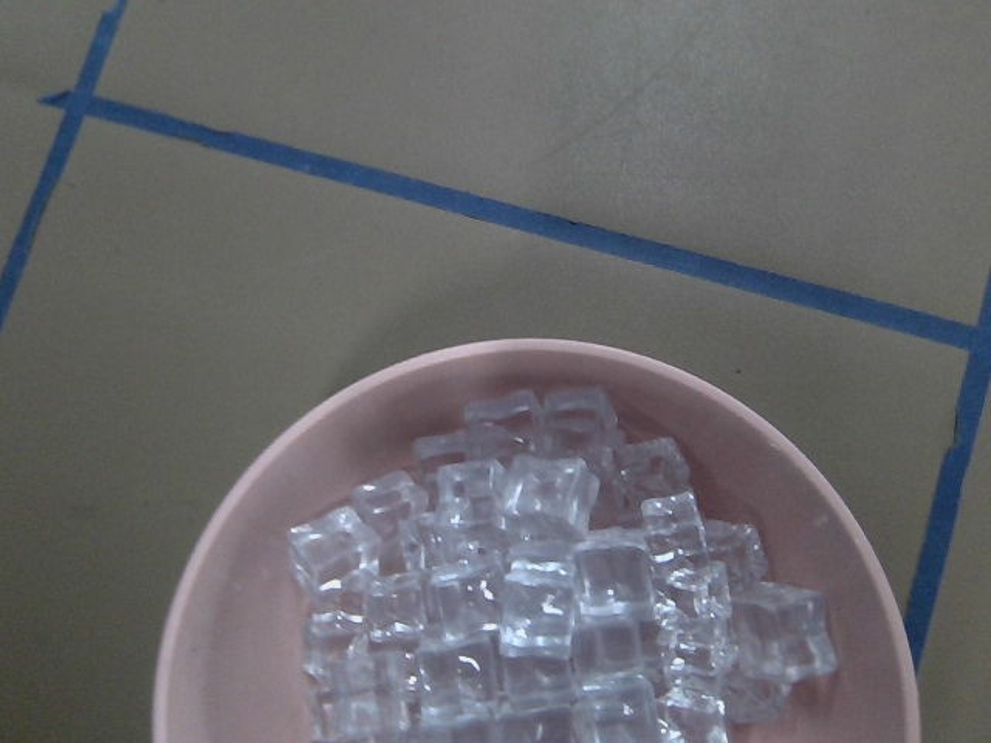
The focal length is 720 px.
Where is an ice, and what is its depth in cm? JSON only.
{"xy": [779, 619], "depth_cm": 22.0}
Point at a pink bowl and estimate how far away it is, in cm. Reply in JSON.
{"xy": [228, 681], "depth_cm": 22.1}
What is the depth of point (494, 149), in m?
0.31
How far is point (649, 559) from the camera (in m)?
0.23
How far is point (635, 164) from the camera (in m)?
0.30
